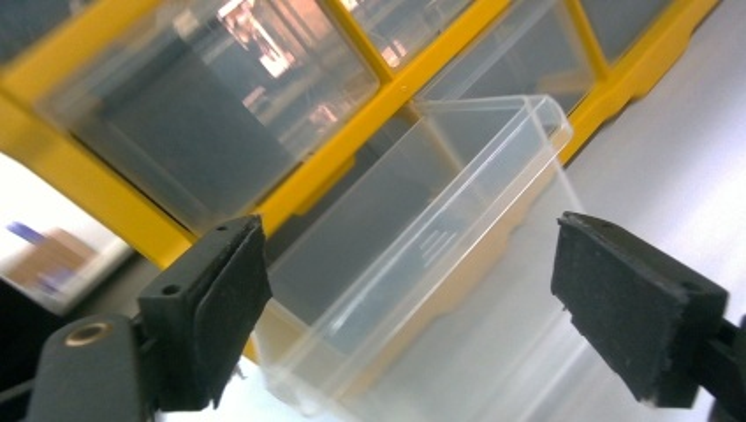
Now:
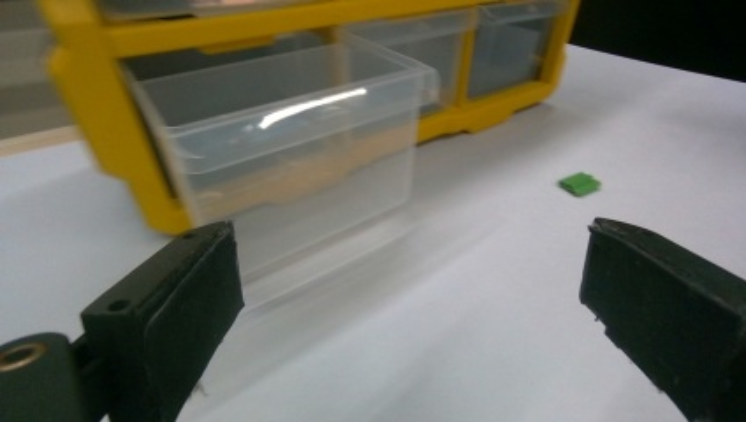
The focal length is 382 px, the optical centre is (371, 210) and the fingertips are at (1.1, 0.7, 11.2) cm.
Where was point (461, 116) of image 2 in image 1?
[617, 88]
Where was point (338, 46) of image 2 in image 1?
[424, 120]
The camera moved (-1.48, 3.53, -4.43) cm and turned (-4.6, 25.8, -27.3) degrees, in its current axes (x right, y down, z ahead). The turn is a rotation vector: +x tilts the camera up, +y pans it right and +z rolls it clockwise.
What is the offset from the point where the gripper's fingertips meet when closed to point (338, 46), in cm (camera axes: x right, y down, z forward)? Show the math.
In image 1: (424, 120)
Lens distortion: small
Corrected for the turn = (424, 120) rotated by (4.6, -25.8, 27.3) degrees = (299, 80)
Parallax in x = 299 - 338 = -39 px
Pixels from centre = 299 - 371 = -72 px
Depth = (focal length * move right - pixels from centre * move ahead) / parallax = (382 * (-1.48) - (-72) * (-4.43)) / (-39) = (-565.36 - 318.96) / (-39) = -884.32 / (-39) = 22.7 cm
Right of the camera = (x - centre x) * depth / focal length = (338 - 371) * 22.7 / 382 = -2.0 cm
Down from the camera = (y - centre y) * depth / focal length = (46 - 210) * 22.7 / 382 = -9.7 cm
Offset = (right, down, depth) - fingertips = (-2.0, -9.7, 22.7) - (1.1, 0.7, 11.2) = (-3.1, -10.4, 11.5) cm
Would closing now pinch that exact spot? no
